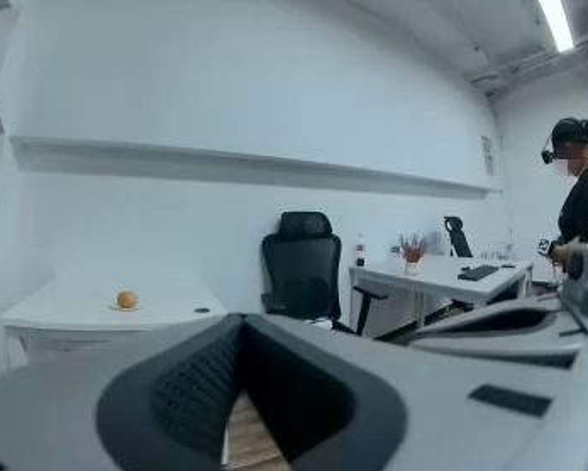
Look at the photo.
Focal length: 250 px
the spot at x=170, y=107 range from camera: 110 cm.
camera-to-spot at x=417, y=131 distance: 223 cm.
distance camera to the spot at x=207, y=66: 118 cm.
the spot at x=75, y=143 depth (from camera): 93 cm.
camera-to-spot at x=317, y=104 distance: 159 cm.
the spot at x=304, y=131 depth from viewpoint: 154 cm.
distance from camera to the spot at x=326, y=56: 164 cm.
estimated 3D distance, the spot at x=326, y=56 to the spot at x=75, y=143: 178 cm.
